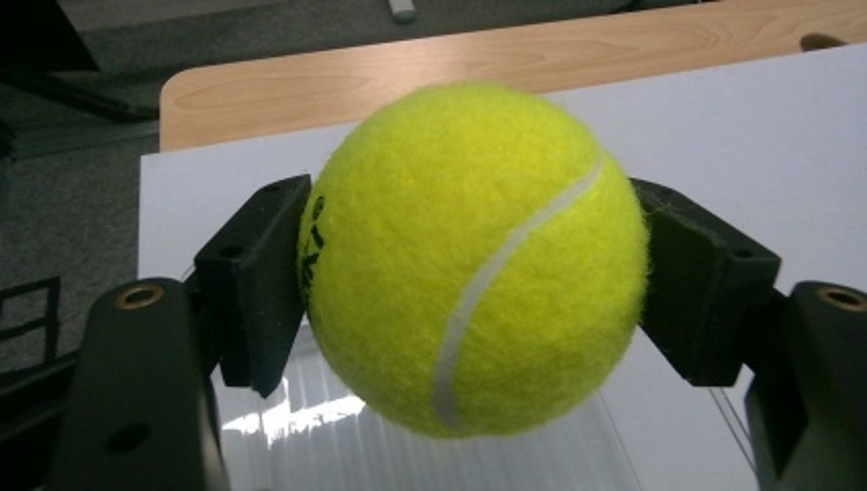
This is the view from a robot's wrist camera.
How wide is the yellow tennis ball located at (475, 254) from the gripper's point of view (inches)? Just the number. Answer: 2.0
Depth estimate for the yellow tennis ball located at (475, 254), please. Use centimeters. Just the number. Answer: 5.4
